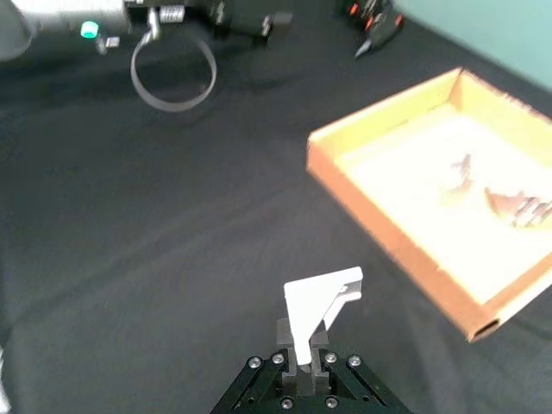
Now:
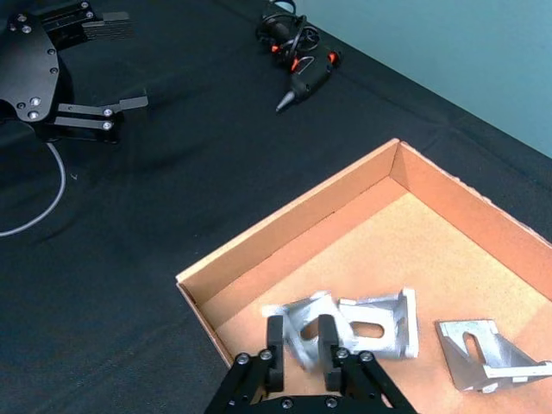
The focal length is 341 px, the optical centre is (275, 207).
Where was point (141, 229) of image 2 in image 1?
[261, 123]
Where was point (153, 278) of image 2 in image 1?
[276, 151]
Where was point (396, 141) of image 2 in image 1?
[458, 69]
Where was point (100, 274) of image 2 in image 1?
[236, 147]
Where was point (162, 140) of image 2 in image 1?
[267, 69]
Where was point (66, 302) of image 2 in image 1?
[215, 161]
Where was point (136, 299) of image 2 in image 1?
[267, 163]
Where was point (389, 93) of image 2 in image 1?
[444, 51]
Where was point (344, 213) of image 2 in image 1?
[415, 123]
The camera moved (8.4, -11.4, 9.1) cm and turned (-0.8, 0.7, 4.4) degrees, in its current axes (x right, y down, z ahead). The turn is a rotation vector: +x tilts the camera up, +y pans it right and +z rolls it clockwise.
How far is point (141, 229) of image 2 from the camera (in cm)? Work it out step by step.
In image 1: (261, 123)
Lens distortion: small
Corrected for the turn = (261, 123) rotated by (0.8, -0.7, -4.4) degrees = (250, 119)
Shift in y = 119 - 229 = -110 px
Pixels from centre = 119 - 207 = -88 px
Depth = (focal length * move down - pixels from centre * move ahead) / shift = (341 * (-11.4) - (-88) * 9.1) / (-110) = (-3887.4 - (-800.8)) / (-110) = -3086.6 / (-110) = 28.1 cm
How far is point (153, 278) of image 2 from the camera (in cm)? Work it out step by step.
In image 1: (276, 151)
Lens distortion: small
Corrected for the turn = (276, 151) rotated by (0.8, -0.7, -4.4) degrees = (267, 146)
Shift in y = 146 - 278 = -132 px
Pixels from centre = 146 - 207 = -61 px
Depth = (focal length * move down - pixels from centre * move ahead) / shift = (341 * (-11.4) - (-61) * 9.1) / (-132) = (-3887.4 - (-555.1)) / (-132) = -3332.3 / (-132) = 25.2 cm
